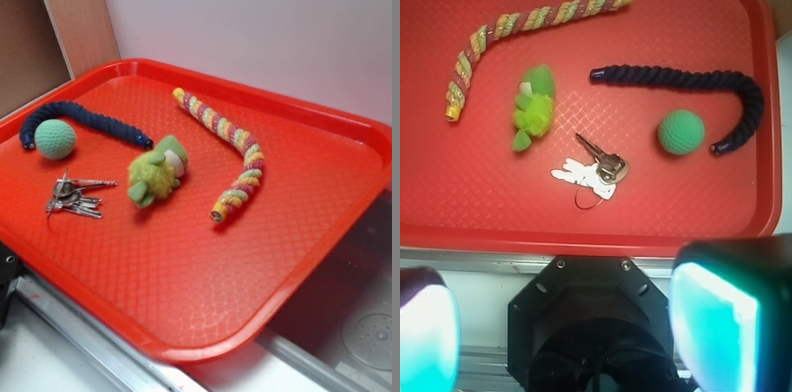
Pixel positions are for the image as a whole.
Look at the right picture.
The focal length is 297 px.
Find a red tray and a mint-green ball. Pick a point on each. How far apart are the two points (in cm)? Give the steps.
Red tray: at (565, 227), depth ≈ 27.9 cm
Mint-green ball: at (682, 132), depth ≈ 25.1 cm
Gap in the image plane ≈ 13.2 cm
Depth gap = 27.9 - 25.1 = 2.8 cm
Total distance = √(gap in the image plane² + depth gap²) = √(13.2² + 2.8²) = 13.5 cm
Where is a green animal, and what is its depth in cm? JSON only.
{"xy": [532, 106], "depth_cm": 24.7}
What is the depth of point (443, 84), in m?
0.28
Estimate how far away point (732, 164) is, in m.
0.29
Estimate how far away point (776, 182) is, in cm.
27.4
